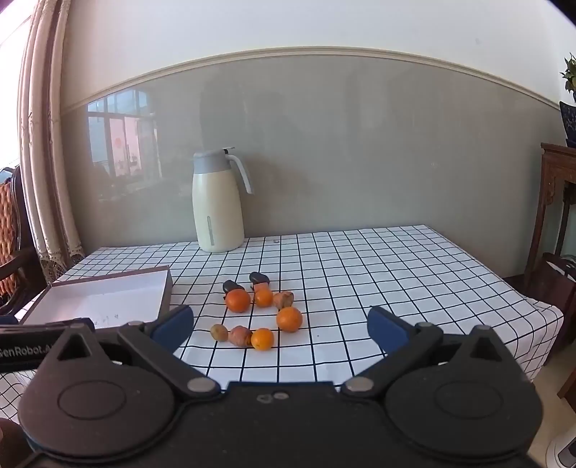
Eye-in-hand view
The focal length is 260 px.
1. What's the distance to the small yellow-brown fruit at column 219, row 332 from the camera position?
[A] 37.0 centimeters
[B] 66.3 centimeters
[A] 37.0 centimeters
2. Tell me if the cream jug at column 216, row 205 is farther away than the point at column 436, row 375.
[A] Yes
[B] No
[A] Yes
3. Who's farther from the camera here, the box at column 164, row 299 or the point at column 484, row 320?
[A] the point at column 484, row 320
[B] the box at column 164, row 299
[B] the box at column 164, row 299
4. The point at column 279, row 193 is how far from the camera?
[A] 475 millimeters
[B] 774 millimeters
[B] 774 millimeters
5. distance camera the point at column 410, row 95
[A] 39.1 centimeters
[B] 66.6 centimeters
[B] 66.6 centimeters
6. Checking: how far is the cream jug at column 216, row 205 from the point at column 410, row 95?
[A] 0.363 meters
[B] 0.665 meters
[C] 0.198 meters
[B] 0.665 meters
